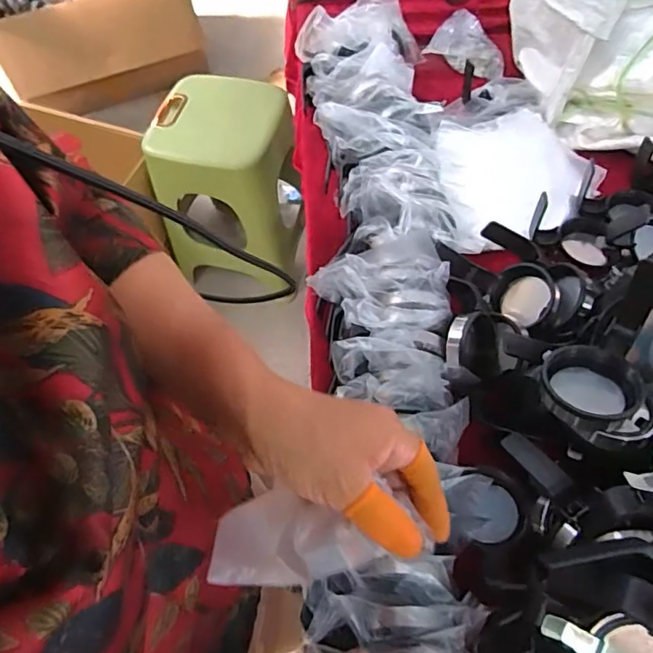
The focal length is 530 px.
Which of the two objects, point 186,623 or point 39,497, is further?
point 186,623

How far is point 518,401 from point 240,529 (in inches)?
12.12

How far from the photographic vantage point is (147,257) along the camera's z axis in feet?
1.029

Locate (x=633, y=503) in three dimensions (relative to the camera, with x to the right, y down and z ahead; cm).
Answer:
(21.0, 12.1, 35.8)

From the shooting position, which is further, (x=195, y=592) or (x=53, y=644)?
(x=195, y=592)

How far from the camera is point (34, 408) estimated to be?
193 millimetres

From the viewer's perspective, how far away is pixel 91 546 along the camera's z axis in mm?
195

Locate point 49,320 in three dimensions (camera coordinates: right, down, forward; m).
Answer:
(-0.100, -0.002, 0.192)

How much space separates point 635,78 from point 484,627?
2.024 feet

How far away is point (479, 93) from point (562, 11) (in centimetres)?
13.9

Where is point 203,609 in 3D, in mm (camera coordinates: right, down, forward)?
(-74, 171, 319)

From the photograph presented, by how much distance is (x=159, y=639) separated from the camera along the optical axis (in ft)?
0.944

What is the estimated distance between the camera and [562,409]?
39.5 cm

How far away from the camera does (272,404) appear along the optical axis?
0.284 metres

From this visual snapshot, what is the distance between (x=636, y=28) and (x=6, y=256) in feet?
2.612

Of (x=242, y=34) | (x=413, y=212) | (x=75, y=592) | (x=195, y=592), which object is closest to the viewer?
(x=75, y=592)

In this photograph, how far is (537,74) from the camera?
786 millimetres

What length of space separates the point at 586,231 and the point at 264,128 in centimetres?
81.7

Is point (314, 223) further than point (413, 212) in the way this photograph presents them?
Yes

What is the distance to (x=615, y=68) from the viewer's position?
0.670 m

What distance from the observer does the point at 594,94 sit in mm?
678

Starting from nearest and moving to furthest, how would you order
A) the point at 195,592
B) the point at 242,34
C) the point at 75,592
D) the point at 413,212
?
the point at 75,592 → the point at 195,592 → the point at 413,212 → the point at 242,34

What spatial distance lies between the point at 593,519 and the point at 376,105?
0.519 metres
